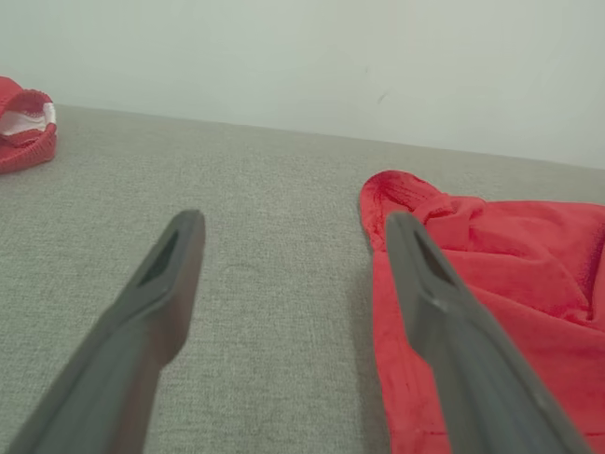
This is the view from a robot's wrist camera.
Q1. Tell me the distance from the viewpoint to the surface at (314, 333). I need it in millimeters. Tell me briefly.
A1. In this image, the depth of the surface at (314, 333) is roughly 240 millimeters.

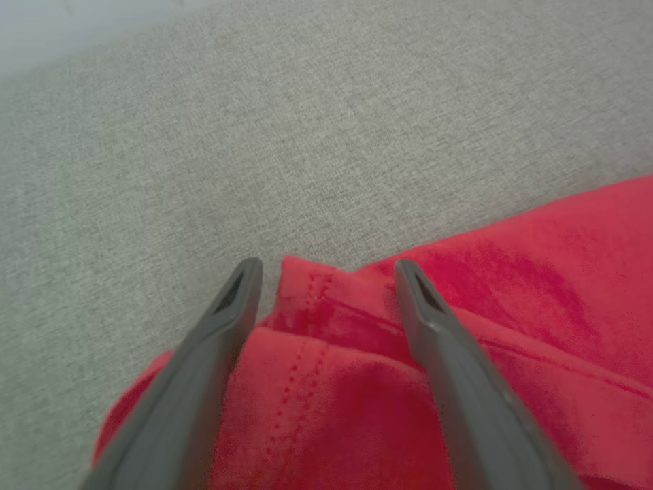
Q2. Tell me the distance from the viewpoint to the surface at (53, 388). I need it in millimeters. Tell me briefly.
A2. In this image, the depth of the surface at (53, 388) is roughly 89 millimeters.

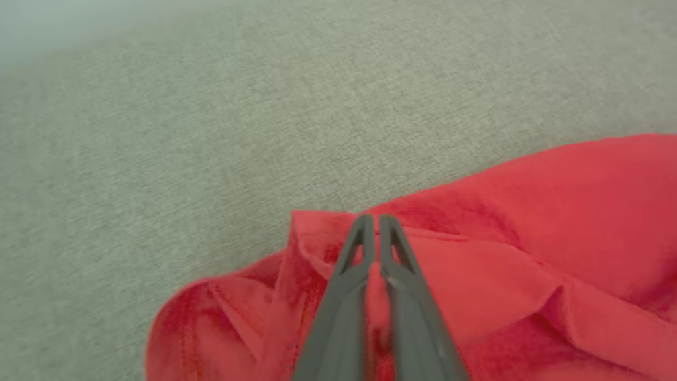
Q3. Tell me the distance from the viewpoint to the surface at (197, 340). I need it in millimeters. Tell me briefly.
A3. In this image, the depth of the surface at (197, 340) is roughly 117 millimeters.

